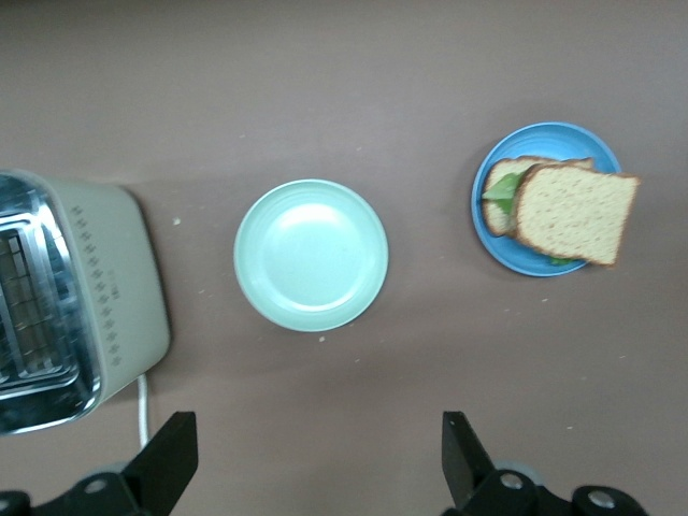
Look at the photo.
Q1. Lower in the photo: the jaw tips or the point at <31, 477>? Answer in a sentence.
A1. In the photo, the point at <31, 477> appears lower than the jaw tips.

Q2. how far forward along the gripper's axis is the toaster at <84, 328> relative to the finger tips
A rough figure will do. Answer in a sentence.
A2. Along the tool axis, the toaster at <84, 328> sits beyond the tool tip by 23 cm.

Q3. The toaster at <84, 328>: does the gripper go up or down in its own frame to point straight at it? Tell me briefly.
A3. Go down.

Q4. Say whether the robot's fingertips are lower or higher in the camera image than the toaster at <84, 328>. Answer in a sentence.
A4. In the camera image, the robot's fingertips appear lower than the toaster at <84, 328>.

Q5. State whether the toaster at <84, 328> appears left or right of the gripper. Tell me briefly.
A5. Measured against the claw, the toaster at <84, 328> lies left.

